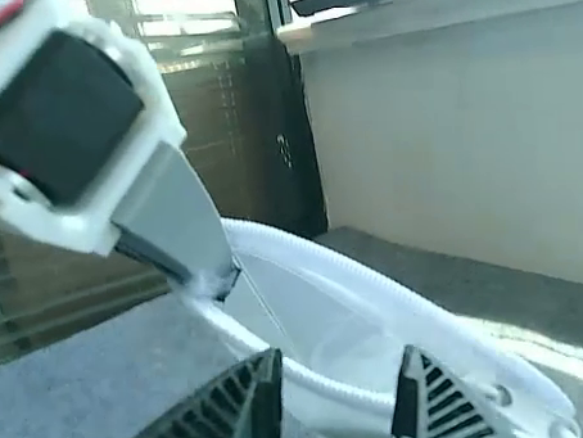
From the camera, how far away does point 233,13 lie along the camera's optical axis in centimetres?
74.4

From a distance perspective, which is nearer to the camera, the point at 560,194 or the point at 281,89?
the point at 560,194

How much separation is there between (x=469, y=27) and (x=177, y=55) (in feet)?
1.142

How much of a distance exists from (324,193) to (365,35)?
243 millimetres

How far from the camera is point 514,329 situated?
1.514ft

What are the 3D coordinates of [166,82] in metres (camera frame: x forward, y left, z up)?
(0.700, 0.146, 0.159)

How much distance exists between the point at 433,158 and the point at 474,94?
0.291 ft

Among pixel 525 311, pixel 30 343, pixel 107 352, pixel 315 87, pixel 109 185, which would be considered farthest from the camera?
pixel 315 87

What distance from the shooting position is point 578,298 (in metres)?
0.490

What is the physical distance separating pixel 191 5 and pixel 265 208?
0.261m

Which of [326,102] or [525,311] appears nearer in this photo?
[525,311]

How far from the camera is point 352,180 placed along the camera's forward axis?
0.733 meters

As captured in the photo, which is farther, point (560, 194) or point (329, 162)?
point (329, 162)

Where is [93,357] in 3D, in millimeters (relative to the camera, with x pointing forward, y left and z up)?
(576, 195, -137)

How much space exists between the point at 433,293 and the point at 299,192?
282 millimetres

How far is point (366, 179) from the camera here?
0.710 metres

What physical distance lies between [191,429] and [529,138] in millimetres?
484

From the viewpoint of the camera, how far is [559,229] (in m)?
0.515

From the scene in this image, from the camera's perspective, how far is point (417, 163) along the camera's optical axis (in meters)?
0.631

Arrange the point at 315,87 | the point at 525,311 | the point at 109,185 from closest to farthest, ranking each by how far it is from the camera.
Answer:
the point at 109,185 → the point at 525,311 → the point at 315,87

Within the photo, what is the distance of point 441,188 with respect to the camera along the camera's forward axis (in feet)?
2.020

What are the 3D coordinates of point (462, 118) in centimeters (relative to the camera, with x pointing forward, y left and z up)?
(56.2, -16.7, 9.7)

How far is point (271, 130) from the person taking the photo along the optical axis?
2.547ft
